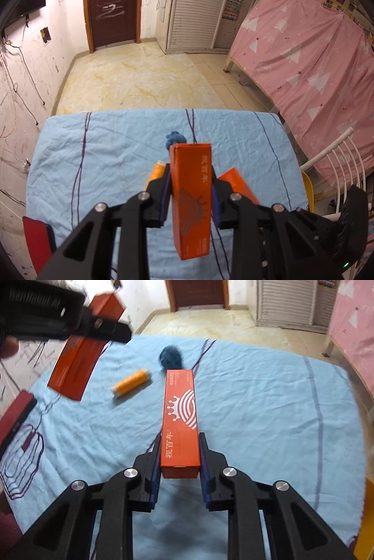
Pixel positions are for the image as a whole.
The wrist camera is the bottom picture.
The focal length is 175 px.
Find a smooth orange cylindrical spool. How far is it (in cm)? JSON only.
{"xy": [130, 385], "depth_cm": 22.5}
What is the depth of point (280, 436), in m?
0.148
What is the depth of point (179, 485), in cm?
13.5
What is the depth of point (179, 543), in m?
0.097
